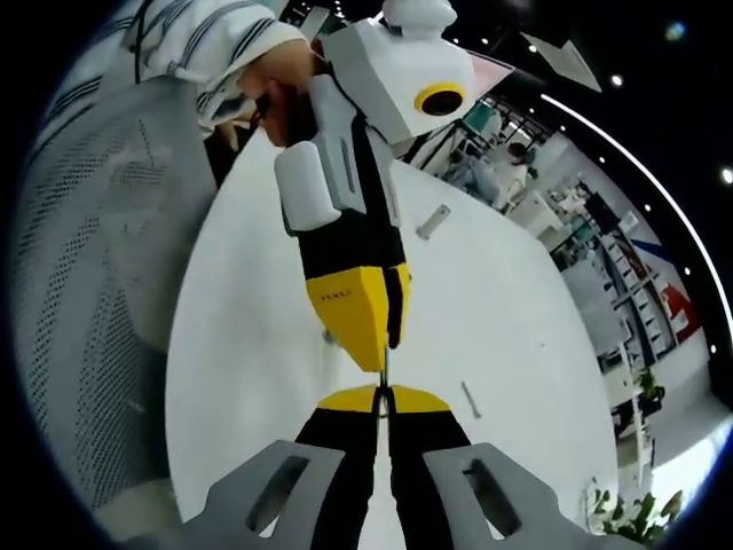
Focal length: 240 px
1. At what distance from the camera does point (x=426, y=84) appear, in mm?
84mm
2. is the camera less than 8000mm away from point (x=544, y=175)
True or false?
true
3. Estimate the distance from the camera to point (x=231, y=453). Use mm.
117mm
4. How far off is point (x=531, y=426) from whoever took this picture, in mm?
270mm
5. Report the depth value at point (x=391, y=86). Use mm.
84mm
